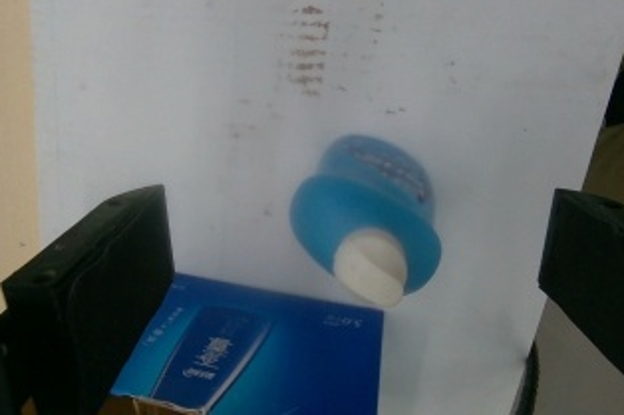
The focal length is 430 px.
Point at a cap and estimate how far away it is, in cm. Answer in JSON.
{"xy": [370, 269], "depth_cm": 18.8}
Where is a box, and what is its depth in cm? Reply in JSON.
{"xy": [253, 350], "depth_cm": 33.3}
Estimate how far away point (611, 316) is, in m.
0.076
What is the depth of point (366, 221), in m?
0.210
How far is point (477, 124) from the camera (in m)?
0.350
